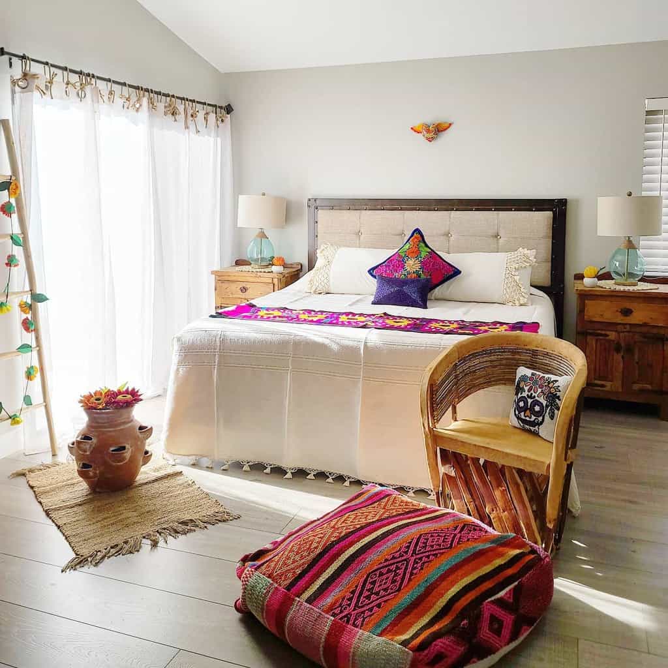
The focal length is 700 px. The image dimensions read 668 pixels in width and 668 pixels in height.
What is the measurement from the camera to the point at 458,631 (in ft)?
6.15

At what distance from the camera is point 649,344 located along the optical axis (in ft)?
13.4

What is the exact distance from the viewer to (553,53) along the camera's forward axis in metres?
4.54

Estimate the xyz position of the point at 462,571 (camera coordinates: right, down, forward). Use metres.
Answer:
(0.38, 0.70, 2.05)

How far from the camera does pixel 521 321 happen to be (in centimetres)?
356

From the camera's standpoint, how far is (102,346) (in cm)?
409

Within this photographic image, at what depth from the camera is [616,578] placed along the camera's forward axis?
2391 mm

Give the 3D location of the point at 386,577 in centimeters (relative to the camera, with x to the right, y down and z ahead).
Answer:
(15, 72, 205)

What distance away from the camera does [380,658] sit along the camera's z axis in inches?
71.5

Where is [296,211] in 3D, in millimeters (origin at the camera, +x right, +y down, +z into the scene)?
(-292, -956, 5410)

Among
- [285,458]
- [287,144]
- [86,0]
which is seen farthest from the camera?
[287,144]

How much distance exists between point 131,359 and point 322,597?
288cm

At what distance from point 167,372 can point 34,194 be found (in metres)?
1.61

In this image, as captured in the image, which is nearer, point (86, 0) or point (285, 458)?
point (285, 458)

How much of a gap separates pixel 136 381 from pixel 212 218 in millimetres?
1467

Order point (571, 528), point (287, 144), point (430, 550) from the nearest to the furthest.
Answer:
point (430, 550) → point (571, 528) → point (287, 144)

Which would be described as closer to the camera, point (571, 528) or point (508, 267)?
point (571, 528)

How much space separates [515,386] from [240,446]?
1343 mm

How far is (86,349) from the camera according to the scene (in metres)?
4.04

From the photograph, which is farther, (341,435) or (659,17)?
(659,17)

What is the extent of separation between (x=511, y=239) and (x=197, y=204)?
7.42 feet

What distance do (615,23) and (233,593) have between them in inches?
154

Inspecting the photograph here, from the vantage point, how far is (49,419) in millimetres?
3539
